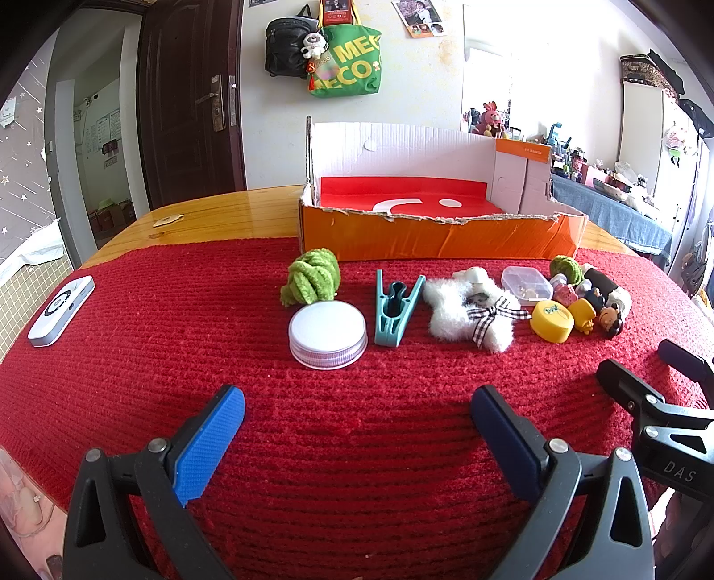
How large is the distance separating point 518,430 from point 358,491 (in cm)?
5.7

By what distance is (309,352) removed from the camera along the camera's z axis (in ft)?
0.400

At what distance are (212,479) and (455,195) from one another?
429mm

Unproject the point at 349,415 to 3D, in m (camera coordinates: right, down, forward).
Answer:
(-0.004, 0.043, 0.107)

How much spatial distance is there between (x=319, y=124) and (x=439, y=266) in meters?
0.256

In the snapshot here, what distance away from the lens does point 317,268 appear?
145 mm

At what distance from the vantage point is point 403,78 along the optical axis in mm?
973

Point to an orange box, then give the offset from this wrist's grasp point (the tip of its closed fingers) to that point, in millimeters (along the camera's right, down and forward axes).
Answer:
(442, 237), offset (61, -87, 56)

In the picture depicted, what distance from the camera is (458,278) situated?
0.537 feet

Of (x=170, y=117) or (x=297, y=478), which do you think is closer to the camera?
(x=297, y=478)

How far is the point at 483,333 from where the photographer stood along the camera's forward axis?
13.0cm

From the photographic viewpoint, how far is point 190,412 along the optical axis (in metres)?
0.102

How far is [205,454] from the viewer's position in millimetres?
69

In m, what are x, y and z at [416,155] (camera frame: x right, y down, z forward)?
(0.083, -0.220, 0.339)

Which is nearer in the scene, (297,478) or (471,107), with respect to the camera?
(297,478)

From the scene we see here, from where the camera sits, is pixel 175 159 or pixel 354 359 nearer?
pixel 354 359

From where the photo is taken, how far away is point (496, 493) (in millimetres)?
75

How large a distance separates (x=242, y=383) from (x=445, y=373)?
0.096 metres
